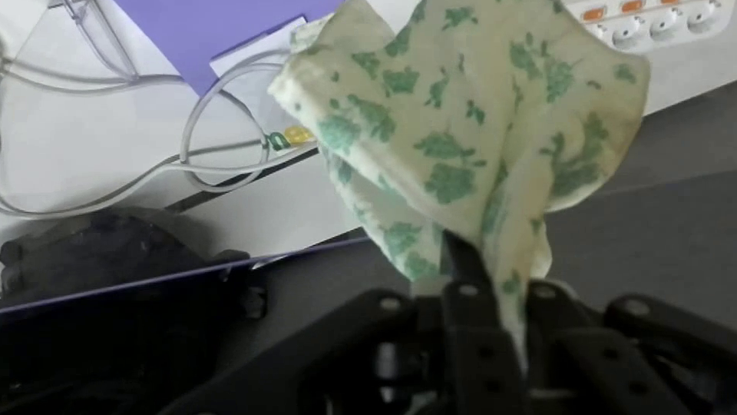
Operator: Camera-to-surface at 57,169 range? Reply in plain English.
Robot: In this image, the depth of the surface at 57,169 is roughly 743 millimetres.
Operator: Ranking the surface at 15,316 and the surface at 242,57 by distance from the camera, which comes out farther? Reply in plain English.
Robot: When the surface at 15,316 and the surface at 242,57 are compared by camera distance, the farther is the surface at 15,316.
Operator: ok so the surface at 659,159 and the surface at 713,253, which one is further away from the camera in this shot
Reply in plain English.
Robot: In terms of distance to the camera, between the surface at 659,159 and the surface at 713,253 the larger belongs to the surface at 659,159.
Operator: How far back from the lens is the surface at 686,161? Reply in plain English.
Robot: The distance from the camera to the surface at 686,161 comes out to 695 millimetres.
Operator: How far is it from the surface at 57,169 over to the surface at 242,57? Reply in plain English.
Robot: The direct distance between the surface at 57,169 and the surface at 242,57 works out to 302 millimetres.
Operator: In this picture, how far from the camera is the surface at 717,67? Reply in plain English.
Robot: The picture puts the surface at 717,67 at a depth of 706 millimetres.
